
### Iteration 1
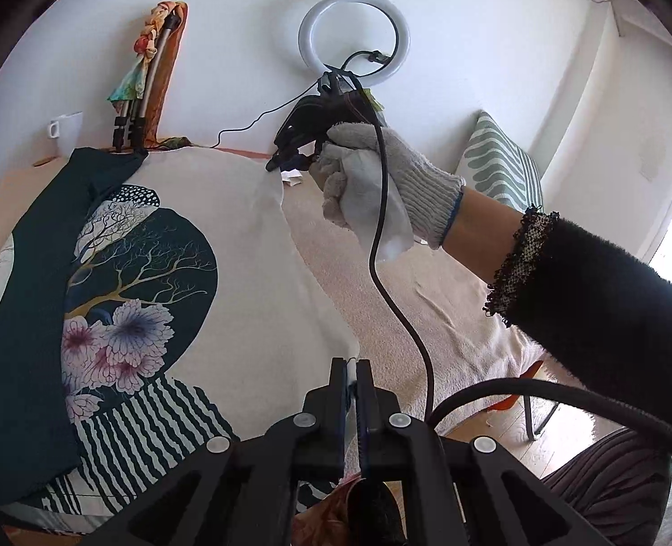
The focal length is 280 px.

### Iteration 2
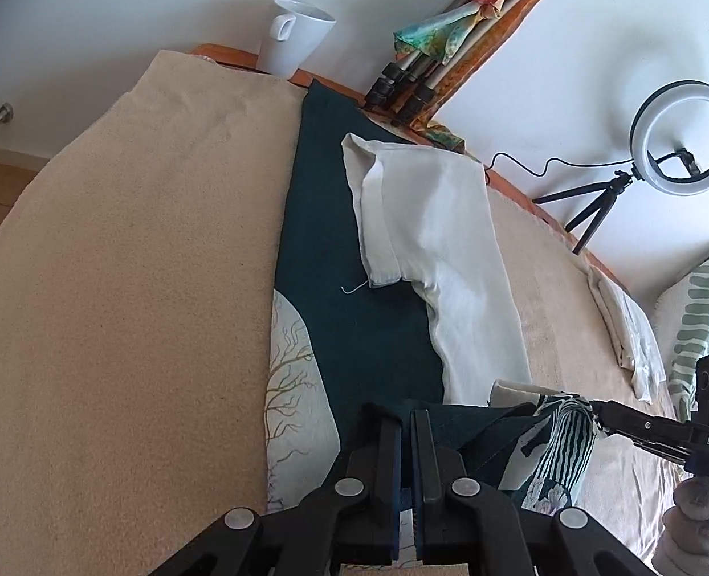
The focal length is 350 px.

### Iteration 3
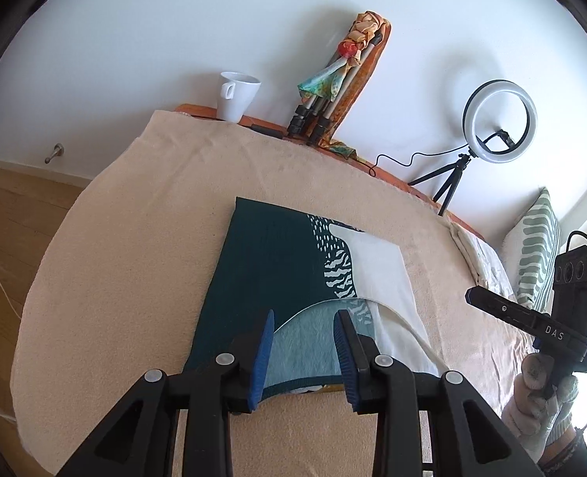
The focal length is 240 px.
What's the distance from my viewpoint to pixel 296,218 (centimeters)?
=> Approximately 29.1 cm
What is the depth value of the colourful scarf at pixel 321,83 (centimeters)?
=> Approximately 39.6 cm
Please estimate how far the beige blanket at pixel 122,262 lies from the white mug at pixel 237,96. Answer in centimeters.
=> Approximately 36.0 cm
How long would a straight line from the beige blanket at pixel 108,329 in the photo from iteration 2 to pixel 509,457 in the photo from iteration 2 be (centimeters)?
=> Approximately 21.6 cm
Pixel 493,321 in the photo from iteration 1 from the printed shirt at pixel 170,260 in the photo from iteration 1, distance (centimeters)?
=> Approximately 39.1 cm
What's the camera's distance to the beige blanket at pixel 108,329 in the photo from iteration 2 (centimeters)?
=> Approximately 15.5 cm
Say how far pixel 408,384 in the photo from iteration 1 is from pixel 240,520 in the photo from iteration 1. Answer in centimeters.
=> Approximately 18.5 cm
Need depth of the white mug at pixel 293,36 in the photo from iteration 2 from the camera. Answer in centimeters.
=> Approximately 33.1 cm
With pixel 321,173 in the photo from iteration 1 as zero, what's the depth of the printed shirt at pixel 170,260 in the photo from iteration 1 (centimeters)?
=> Approximately -3.7 cm
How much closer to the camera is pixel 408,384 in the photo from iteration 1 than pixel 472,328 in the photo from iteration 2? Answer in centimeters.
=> 8.4 cm
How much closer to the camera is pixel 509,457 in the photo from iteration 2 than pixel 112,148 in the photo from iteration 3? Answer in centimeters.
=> 37.2 cm
